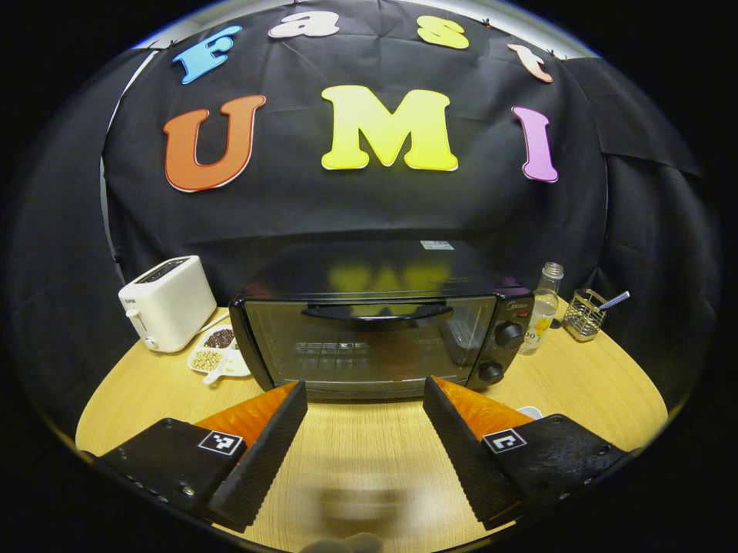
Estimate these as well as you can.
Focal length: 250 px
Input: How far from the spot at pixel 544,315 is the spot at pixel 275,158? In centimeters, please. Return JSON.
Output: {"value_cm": 64.0}
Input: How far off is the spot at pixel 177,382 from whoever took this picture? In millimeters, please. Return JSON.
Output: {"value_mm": 286}
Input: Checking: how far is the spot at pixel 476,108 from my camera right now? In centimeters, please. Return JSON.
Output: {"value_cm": 46.5}
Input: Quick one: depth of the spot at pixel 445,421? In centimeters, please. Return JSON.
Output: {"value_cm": 9.8}
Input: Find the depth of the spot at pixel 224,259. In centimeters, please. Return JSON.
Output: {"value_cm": 52.6}
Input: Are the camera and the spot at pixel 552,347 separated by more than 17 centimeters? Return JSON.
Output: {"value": true}
